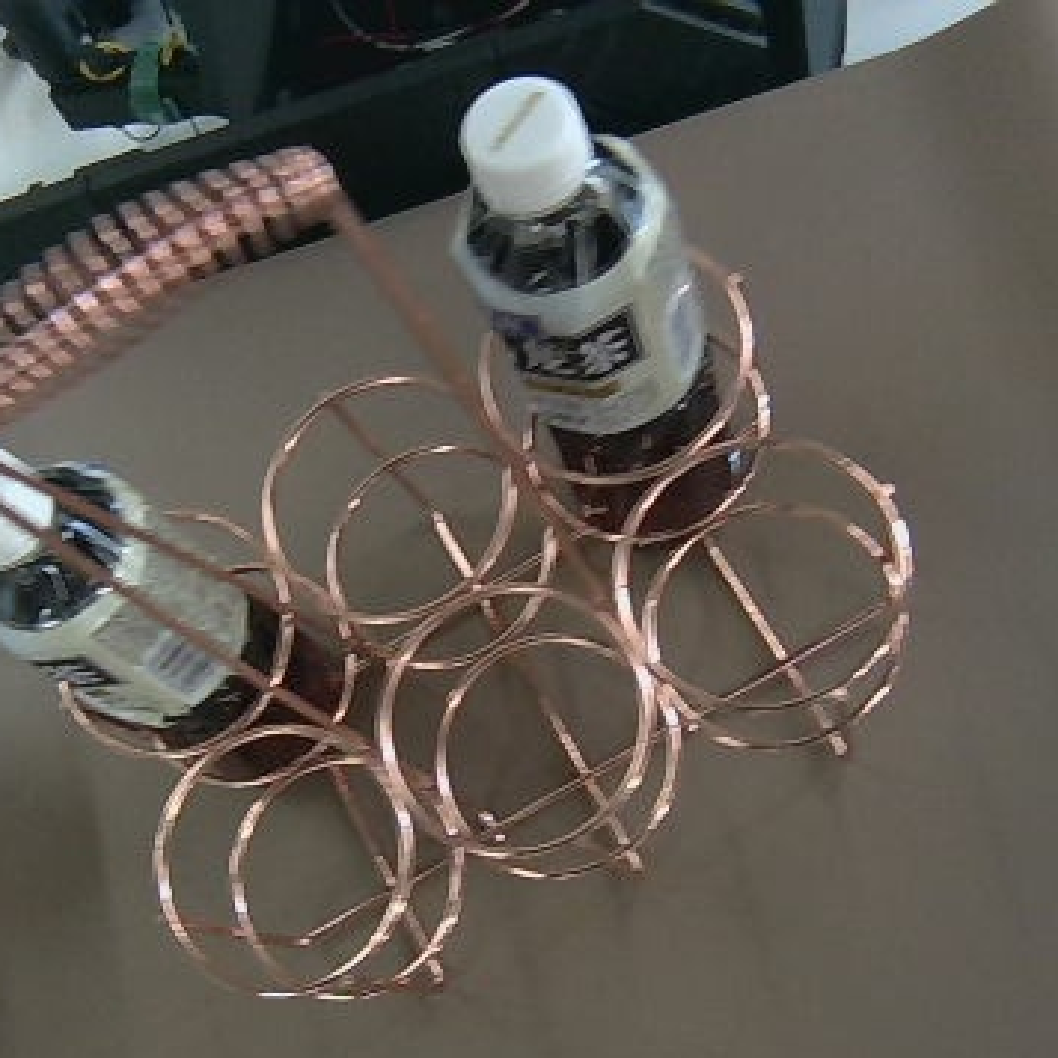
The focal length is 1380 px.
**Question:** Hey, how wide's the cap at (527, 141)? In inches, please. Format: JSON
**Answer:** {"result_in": 1.3}

